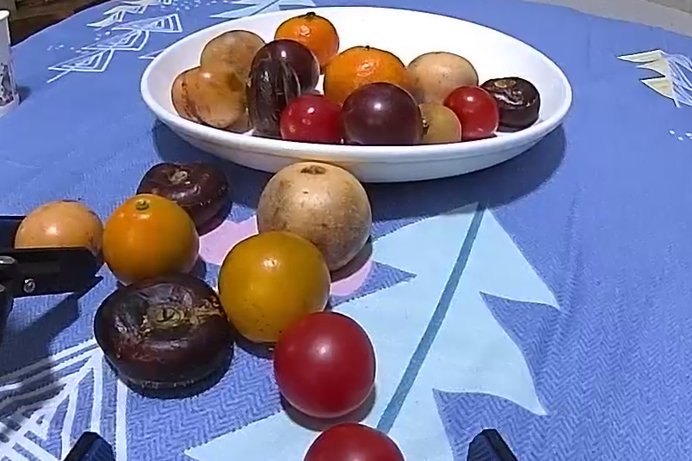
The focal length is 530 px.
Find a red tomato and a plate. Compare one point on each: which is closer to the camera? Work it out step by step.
Red tomato: pixel (324, 357), depth ≈ 14.9 cm
Plate: pixel (401, 31), depth ≈ 37.1 cm
Compare the depths: 14.9 < 37.1
Closer to the camera: red tomato
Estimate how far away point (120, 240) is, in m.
0.189
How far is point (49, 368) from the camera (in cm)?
18.4
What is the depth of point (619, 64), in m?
0.382
